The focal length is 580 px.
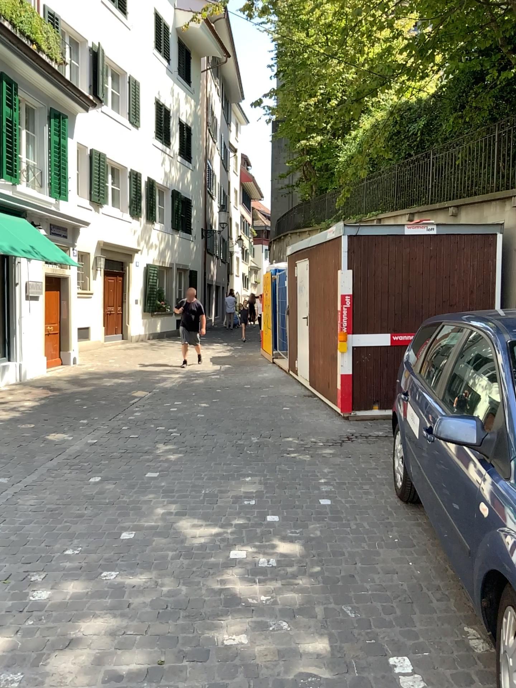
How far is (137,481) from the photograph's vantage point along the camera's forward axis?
4.87 metres

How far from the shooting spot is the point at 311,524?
3982mm

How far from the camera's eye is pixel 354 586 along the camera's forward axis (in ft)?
10.2

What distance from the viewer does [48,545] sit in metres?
3.69

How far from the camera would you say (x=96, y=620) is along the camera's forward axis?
9.18ft

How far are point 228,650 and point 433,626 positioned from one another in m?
0.97

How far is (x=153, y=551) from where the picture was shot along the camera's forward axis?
141 inches

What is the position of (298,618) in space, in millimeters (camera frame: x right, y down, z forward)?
(192, 1350, 2811)

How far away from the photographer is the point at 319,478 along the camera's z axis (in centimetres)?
489

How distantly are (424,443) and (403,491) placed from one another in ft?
4.43

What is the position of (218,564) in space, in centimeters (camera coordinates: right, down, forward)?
(-24, 132, 340)

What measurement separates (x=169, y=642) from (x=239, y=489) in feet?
6.81

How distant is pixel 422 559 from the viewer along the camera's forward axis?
3.43m

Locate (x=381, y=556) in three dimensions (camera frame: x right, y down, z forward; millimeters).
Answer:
(741, 1297, 3479)

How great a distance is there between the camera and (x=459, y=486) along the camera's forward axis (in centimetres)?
248
